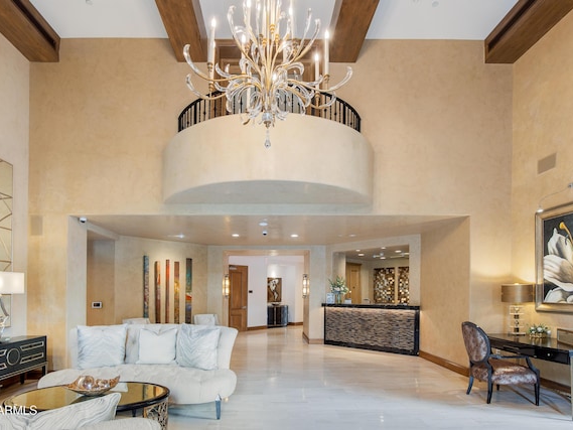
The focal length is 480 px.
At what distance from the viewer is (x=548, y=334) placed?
665cm

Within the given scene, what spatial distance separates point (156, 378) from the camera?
5599mm

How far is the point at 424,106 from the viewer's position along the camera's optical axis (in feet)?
26.5

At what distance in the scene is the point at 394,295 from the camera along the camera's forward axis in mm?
16746

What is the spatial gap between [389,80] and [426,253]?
3786 millimetres

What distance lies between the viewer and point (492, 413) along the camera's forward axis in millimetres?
5696

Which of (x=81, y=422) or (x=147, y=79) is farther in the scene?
(x=147, y=79)

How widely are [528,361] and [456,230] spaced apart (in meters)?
2.72

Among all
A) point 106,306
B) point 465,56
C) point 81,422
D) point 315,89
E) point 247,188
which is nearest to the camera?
point 81,422

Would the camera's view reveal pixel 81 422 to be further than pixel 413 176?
No

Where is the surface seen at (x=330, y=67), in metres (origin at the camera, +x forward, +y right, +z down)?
(8.42, 0.78, -2.58)

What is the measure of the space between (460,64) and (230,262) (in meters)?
9.97

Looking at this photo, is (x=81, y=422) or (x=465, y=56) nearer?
(x=81, y=422)

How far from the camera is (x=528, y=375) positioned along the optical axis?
19.8 feet

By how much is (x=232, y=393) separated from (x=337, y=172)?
10.6ft

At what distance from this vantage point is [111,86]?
821 centimetres

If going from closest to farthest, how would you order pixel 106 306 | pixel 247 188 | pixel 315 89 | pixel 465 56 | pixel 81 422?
pixel 81 422
pixel 315 89
pixel 247 188
pixel 465 56
pixel 106 306

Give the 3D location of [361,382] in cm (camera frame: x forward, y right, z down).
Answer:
(743, 116, 259)

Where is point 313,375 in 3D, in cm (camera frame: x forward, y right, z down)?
(798, 45, 267)

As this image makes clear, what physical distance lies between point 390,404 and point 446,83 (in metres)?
5.25

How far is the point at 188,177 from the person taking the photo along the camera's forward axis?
6.92 meters

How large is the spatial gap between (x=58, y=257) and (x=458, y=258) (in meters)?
6.79

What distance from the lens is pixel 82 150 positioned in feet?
26.5
